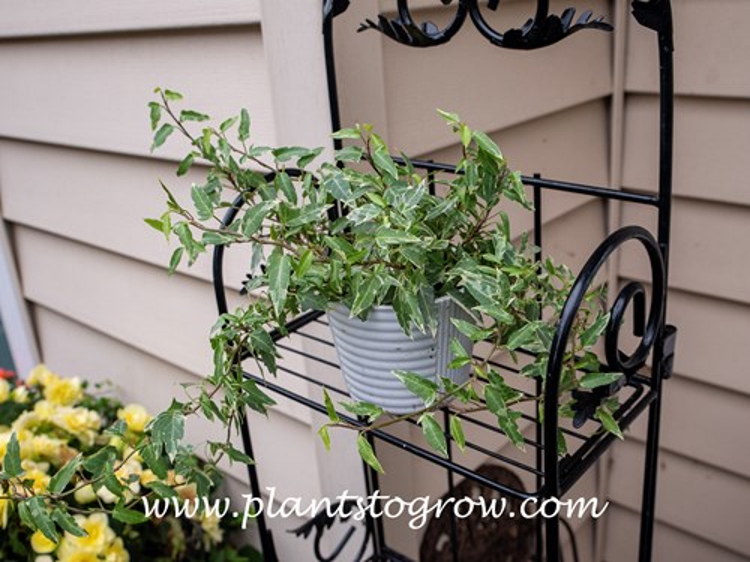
(1) What is the real-world size of the green leaf with white edge at column 278, row 279 at its longest (mm)? Leave out the unit.
Solution: 61
(2) Planning a pinch grasp: is the white ribbed pot at column 393, row 354 narrower than the 60 millimeters finger gap? Reply YES or NO.
Solution: NO.
(3) Based on this photo, what's the distance between the decorative metal scroll at column 614, row 325 and the variegated ivy plant at column 372, row 261 (mm)? Leave out the unit.
Solution: 224
